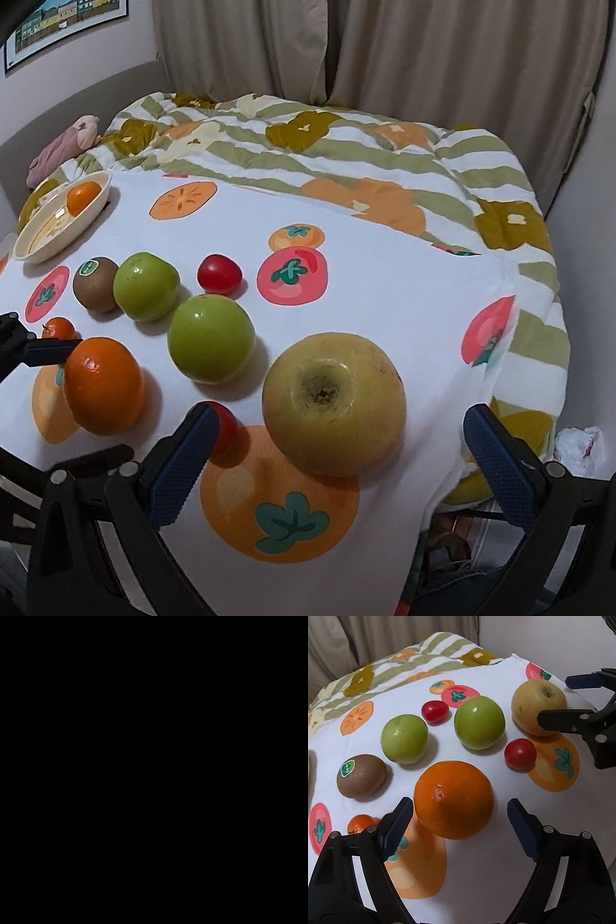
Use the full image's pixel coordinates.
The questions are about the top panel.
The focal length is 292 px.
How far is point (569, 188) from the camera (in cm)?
76.0
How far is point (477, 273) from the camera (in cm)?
22.4
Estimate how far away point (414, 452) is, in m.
0.145
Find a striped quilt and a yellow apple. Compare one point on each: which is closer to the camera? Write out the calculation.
Striped quilt: pixel (338, 138), depth ≈ 68.0 cm
Yellow apple: pixel (333, 408), depth ≈ 11.3 cm
Comparison: 11.3 < 68.0
Closer: yellow apple
